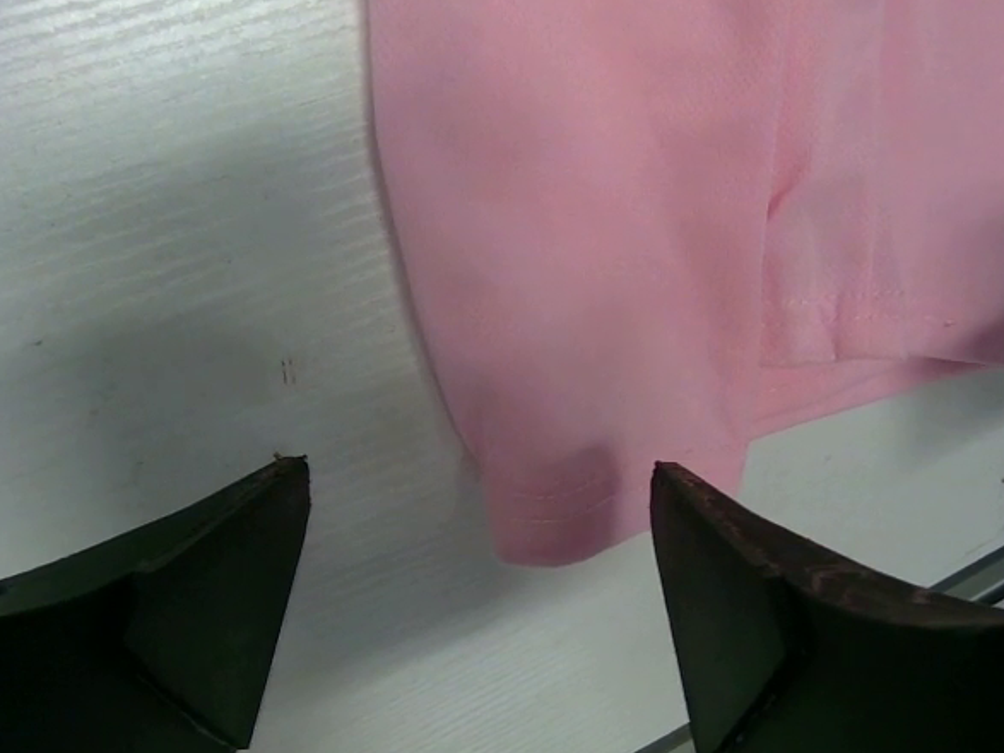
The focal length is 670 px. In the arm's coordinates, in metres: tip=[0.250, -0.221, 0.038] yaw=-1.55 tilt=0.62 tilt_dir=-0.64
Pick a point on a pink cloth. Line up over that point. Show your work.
Pink cloth: pixel (705, 218)
Spot straight below the gripper: (438, 428)
Gap right in the picture: about 0.074 m
Gap up in the picture: about 0.049 m
Picture right, in the arm's axes = (cos(yaw), sin(yaw)) = (cos(-1.55), sin(-1.55)) = (0.021, -1.000)
Picture up, in the arm's axes = (-sin(yaw), cos(yaw)) = (1.000, 0.021)
Move = gap right * picture right + gap up * picture up = 0.074 * (0.021, -1.000) + 0.049 * (1.000, 0.021) = (0.051, -0.073) m
Goal = tip + move = (0.250, -0.221) + (0.051, -0.073) = (0.301, -0.294) m
Length of the move = sqrt(0.051^2 + (-0.073)^2) = 0.089 m
Lined up to begin with (within 0.02 m)? 0.089 >= 0.02, so no
